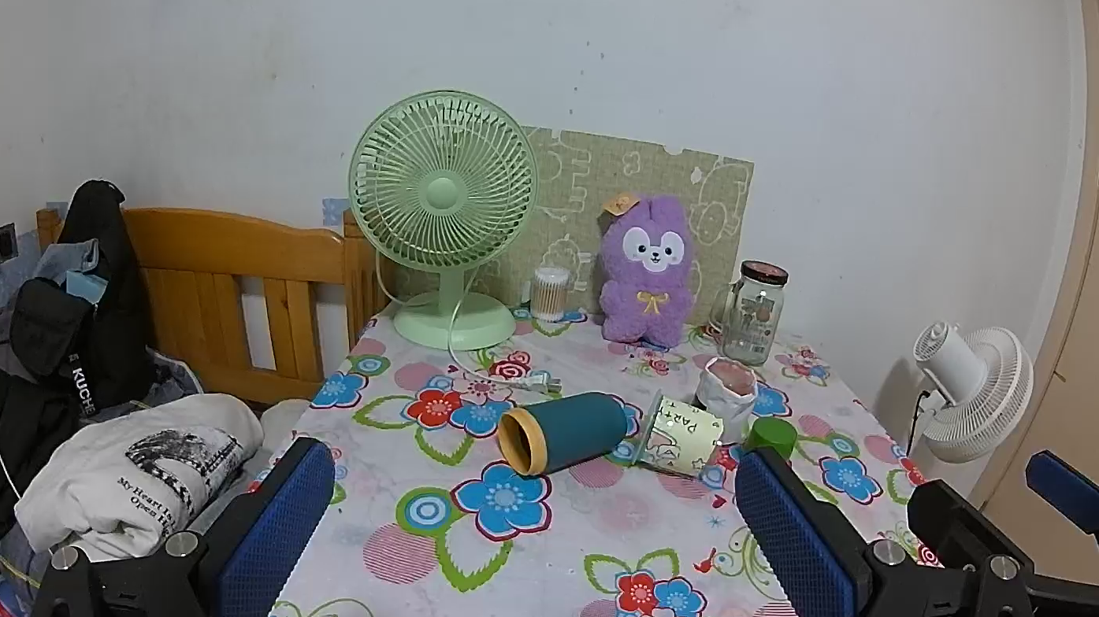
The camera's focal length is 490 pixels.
Would pulling the green desk fan toward the purple plush toy mean dragging it to the left in the image?
No
From the camera's spot, on which side of the purple plush toy should I tell someone to look for the green desk fan, left or right?
Left
